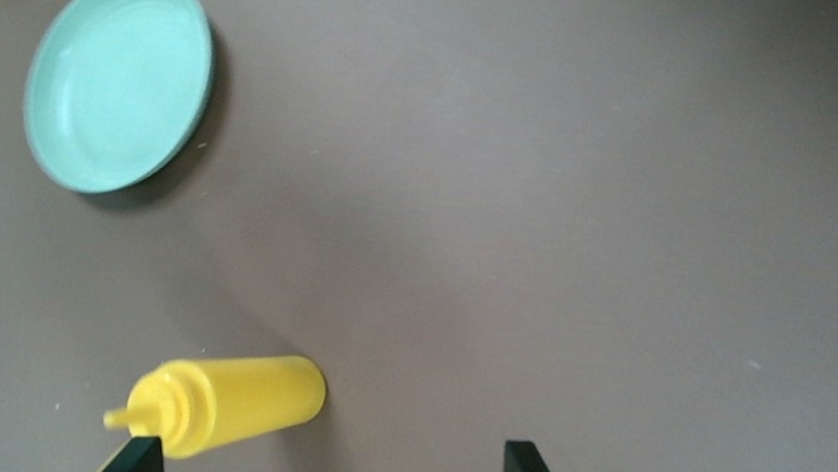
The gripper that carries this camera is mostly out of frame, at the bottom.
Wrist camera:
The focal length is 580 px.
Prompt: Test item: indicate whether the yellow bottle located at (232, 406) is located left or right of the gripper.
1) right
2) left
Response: 2) left

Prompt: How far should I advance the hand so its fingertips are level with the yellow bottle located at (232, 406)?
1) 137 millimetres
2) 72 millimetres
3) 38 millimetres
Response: 1) 137 millimetres

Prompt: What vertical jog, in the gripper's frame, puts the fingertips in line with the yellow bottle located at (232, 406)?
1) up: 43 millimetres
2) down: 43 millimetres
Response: 2) down: 43 millimetres

